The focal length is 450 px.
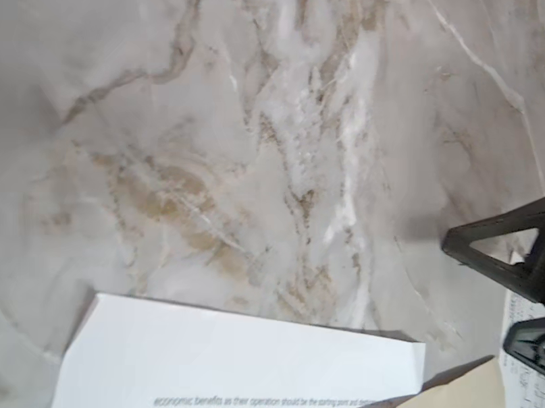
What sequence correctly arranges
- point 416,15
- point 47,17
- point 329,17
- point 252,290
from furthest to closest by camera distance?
point 416,15, point 329,17, point 252,290, point 47,17

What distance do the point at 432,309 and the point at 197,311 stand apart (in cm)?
16.9

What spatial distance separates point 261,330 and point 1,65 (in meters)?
0.128

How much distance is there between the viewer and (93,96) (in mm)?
135

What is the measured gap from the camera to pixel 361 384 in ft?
0.761

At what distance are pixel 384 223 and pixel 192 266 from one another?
4.84 inches

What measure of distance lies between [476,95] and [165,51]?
0.248 meters

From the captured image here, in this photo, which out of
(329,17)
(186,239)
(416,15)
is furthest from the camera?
(416,15)

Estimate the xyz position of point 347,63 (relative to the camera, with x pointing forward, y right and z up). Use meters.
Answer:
(0.226, 0.036, 0.065)

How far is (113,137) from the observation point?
141 mm

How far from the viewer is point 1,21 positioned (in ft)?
0.382

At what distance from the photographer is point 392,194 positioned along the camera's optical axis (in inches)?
9.93

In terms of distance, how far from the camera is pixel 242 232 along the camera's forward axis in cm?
17.8

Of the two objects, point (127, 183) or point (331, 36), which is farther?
point (331, 36)

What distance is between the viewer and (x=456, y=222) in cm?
30.5

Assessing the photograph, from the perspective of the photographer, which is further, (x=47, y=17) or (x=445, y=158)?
(x=445, y=158)

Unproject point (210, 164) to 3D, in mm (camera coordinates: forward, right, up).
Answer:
(167, -24, 14)

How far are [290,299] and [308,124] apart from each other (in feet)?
0.237

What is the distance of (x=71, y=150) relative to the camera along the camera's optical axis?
13.1cm

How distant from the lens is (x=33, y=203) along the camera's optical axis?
12.3 centimetres

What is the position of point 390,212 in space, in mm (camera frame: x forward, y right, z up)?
(251, 61, -4)

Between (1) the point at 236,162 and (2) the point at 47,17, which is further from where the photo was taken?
(1) the point at 236,162

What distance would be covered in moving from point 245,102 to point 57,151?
3.04 inches
